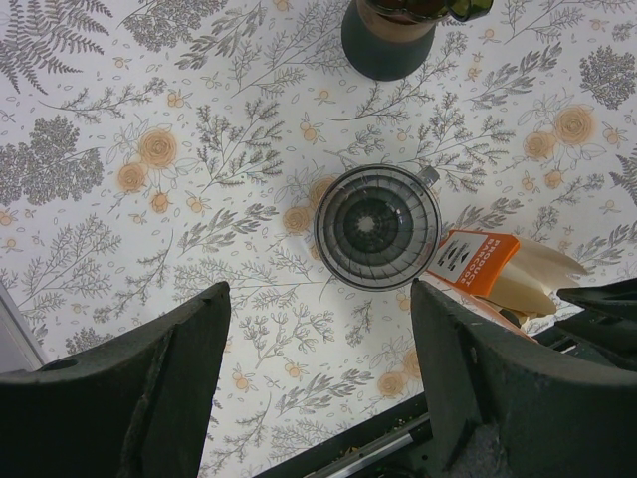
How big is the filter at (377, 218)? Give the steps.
Real size ≈ 10.3 cm
Edge pixels: (377, 165), (377, 290)
Apparent size = 290 − 165 = 125 px
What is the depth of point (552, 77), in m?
0.393
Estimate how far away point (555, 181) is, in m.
0.401
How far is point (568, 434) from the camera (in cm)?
5.6
